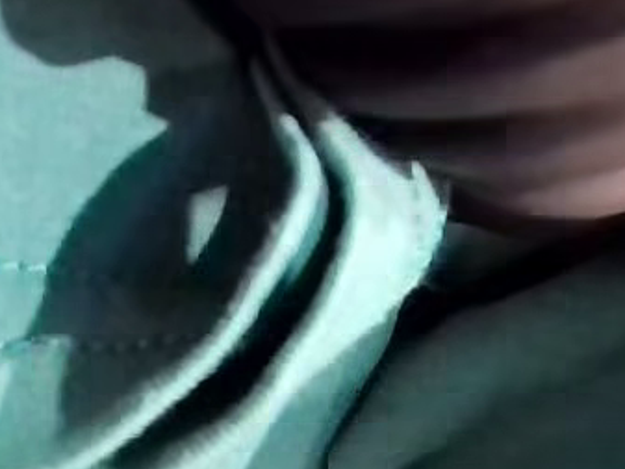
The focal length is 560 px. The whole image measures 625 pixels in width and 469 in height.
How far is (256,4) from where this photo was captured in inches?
2.36

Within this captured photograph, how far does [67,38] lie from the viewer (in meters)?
0.058

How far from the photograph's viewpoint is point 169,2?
0.061m

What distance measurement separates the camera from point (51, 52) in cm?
5.8

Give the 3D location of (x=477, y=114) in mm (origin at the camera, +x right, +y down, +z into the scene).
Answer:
(18, -14, 68)

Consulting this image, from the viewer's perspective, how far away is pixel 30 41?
0.057 meters

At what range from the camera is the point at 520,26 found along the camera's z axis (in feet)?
0.210

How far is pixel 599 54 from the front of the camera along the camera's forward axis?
67 mm

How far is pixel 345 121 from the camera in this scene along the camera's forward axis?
0.220 ft

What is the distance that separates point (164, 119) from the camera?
0.063m
